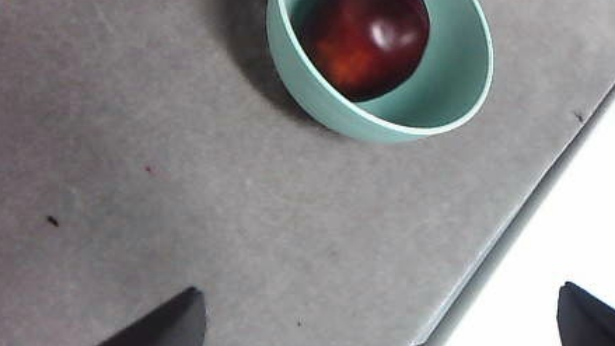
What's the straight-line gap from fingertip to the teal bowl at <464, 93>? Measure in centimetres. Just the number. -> 20.9
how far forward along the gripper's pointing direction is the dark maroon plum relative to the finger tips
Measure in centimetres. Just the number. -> 18.8
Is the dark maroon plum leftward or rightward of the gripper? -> left
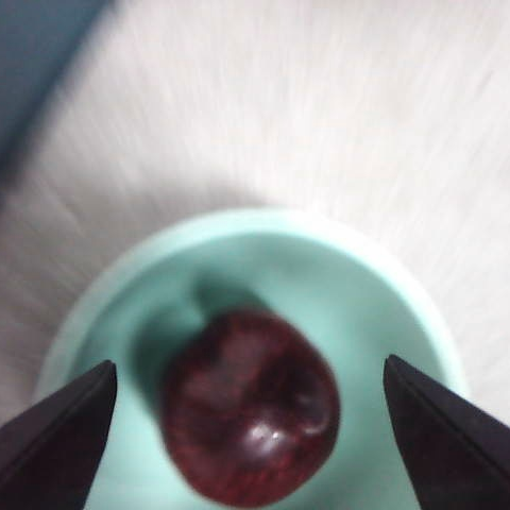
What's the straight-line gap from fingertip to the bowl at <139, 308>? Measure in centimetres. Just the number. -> 6.7
